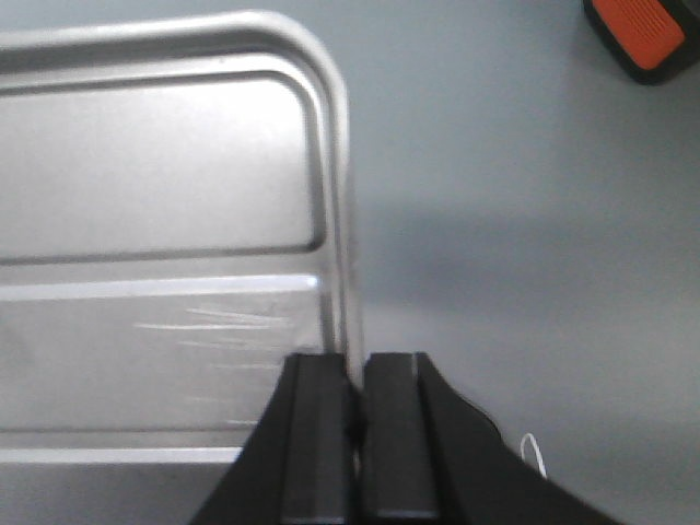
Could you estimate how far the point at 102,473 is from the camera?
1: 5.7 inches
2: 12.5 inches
1
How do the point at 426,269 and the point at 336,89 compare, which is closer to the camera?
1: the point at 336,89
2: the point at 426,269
1
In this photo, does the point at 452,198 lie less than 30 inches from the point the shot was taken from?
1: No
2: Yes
1
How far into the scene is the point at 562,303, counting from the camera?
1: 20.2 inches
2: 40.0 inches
2
